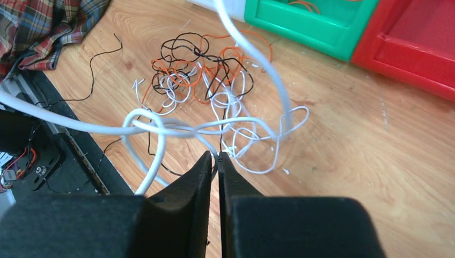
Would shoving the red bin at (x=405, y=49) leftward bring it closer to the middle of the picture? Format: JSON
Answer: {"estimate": "yes"}
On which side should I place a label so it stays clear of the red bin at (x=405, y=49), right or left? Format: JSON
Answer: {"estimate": "left"}
